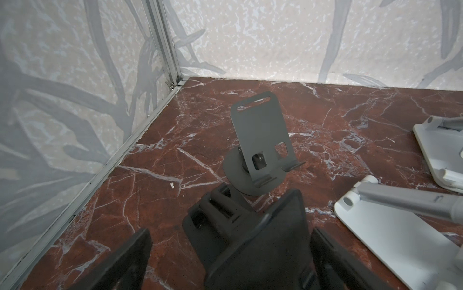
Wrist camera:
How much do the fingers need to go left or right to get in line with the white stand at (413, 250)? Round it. right 17 cm
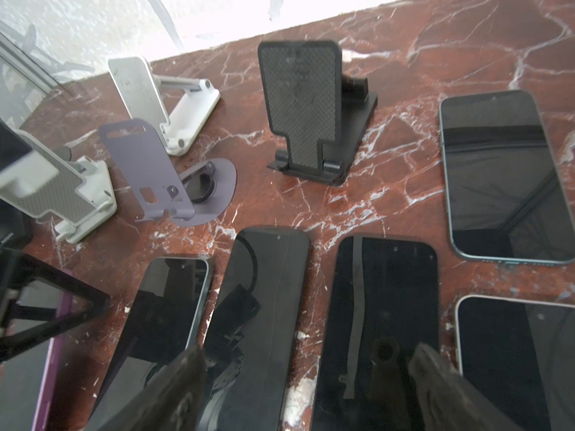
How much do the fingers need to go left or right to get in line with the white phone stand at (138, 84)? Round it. left 18 cm
